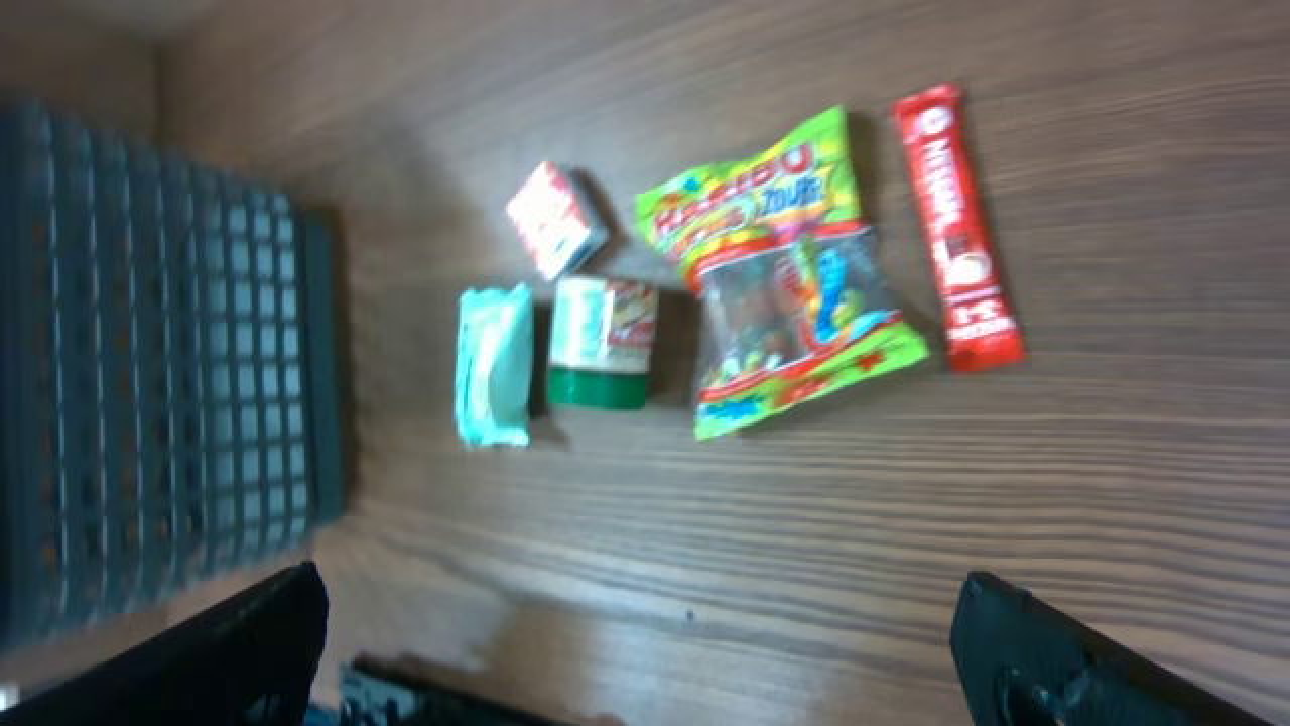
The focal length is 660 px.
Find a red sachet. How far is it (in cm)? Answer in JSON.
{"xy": [982, 335], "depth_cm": 34.2}
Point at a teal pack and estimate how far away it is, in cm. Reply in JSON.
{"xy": [494, 333], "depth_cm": 48.8}
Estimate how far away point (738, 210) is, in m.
0.373
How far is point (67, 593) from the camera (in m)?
0.435
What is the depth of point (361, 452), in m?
0.626
